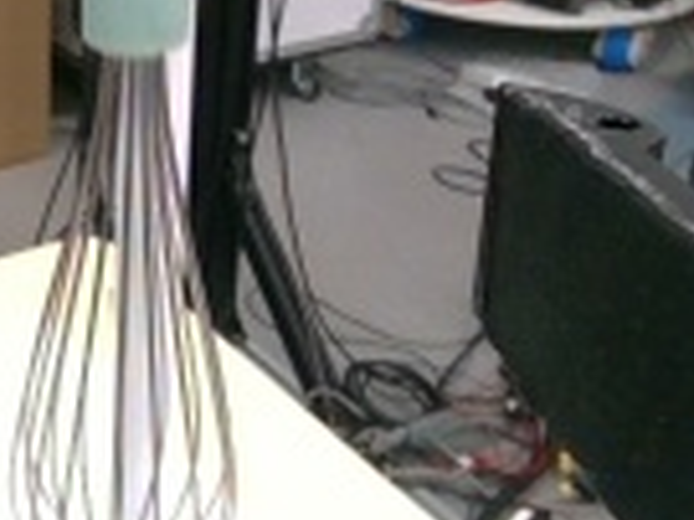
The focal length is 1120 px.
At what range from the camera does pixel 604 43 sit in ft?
9.786

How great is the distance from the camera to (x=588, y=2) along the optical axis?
115.79 inches

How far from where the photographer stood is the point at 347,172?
2.326m

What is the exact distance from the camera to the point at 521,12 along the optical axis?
286.6 cm

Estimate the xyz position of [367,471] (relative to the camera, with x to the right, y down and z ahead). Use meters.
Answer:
(0.007, 0.104, 0.594)

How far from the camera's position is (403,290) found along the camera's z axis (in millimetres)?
1968

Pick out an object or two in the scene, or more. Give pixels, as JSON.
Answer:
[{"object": "whisk", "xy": [141, 260]}]

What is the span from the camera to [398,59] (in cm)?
287.0

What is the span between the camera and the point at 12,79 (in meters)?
2.098

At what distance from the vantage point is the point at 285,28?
2.610m

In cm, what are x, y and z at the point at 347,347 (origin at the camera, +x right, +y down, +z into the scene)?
(-0.8, 13.2, 180.9)

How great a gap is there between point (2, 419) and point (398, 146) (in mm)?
1936
